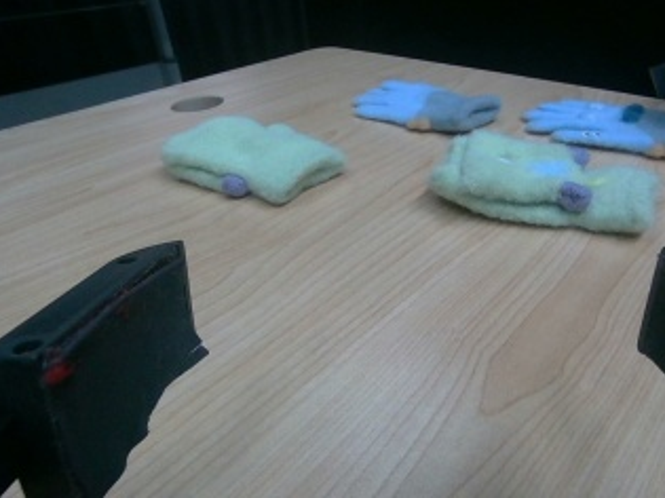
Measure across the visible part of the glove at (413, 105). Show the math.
Actual span ≈ 12.3 cm
Edges: (355, 100), (496, 113)
Apparent span = √((496 - 355)² + (113 - 100)²) = 142 px
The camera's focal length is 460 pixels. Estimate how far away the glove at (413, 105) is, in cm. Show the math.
Depth = focal length · actual span / apparent span = 460 · 12.3 / 142 = 39.8 cm
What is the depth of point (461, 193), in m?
0.239
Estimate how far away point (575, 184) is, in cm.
23.0
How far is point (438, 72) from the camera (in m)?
0.490
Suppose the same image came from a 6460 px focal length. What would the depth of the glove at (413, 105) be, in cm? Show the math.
Depth = focal length · actual span / apparent span = 6460 · 12.3 / 142 = 559.6 cm
